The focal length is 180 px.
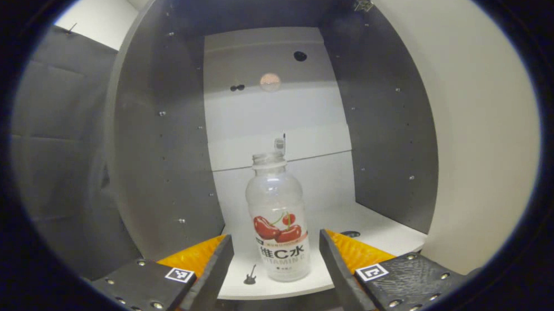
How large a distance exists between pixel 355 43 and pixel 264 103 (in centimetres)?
29.5

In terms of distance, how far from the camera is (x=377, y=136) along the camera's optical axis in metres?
0.341

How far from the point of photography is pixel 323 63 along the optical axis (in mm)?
463

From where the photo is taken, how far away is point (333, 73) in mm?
466

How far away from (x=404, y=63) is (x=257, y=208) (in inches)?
12.76

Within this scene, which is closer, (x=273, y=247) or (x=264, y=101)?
(x=273, y=247)

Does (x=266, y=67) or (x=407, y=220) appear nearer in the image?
(x=407, y=220)

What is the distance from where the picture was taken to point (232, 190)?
1.454 ft

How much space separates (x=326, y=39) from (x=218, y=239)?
0.615m

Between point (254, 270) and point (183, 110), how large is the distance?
35.7 cm

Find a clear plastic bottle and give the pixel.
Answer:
[278, 217]

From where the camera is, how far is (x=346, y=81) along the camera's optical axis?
16.18 inches

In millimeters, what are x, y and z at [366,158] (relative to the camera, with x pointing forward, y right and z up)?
(396, 219, -12)

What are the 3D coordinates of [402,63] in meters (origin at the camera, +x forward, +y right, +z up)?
(0.203, 0.213, 0.165)

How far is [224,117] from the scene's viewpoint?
43.5 cm

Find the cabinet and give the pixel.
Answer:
[164, 122]

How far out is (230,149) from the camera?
43.9cm

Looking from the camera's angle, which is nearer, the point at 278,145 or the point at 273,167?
the point at 273,167

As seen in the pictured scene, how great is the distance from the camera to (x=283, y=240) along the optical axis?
0.571ft
